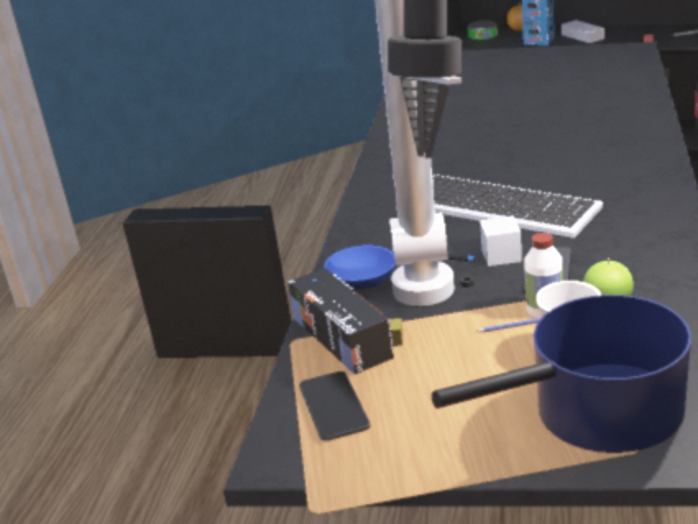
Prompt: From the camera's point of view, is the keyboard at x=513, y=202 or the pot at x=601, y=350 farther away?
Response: keyboard

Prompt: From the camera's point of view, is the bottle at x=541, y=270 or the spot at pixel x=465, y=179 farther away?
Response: spot at pixel x=465, y=179

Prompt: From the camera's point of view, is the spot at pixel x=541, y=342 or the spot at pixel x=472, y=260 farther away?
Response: spot at pixel x=472, y=260

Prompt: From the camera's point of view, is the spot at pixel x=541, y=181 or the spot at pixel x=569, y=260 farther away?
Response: spot at pixel x=541, y=181

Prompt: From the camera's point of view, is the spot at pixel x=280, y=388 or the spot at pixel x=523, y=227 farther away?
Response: spot at pixel x=523, y=227

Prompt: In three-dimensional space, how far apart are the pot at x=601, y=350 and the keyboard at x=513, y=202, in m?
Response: 0.53

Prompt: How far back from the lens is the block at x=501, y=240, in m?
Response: 1.71

